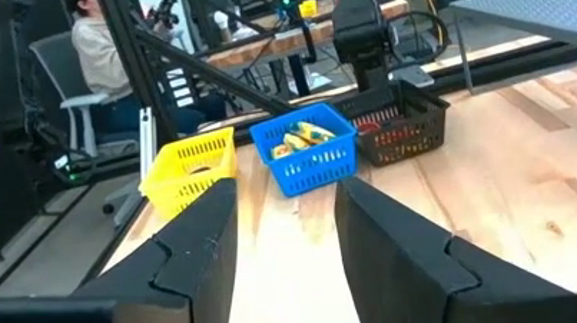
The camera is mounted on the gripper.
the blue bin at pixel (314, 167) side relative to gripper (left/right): right
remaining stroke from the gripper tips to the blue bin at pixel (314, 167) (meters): 0.395
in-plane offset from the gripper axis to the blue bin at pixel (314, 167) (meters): right by 0.059; down by 0.183
